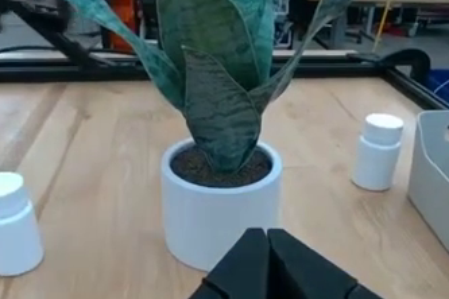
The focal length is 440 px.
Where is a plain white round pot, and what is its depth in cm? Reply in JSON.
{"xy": [219, 201], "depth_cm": 30.5}
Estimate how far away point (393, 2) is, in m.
2.152
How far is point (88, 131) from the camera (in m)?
0.559
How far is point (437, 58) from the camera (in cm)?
359.7
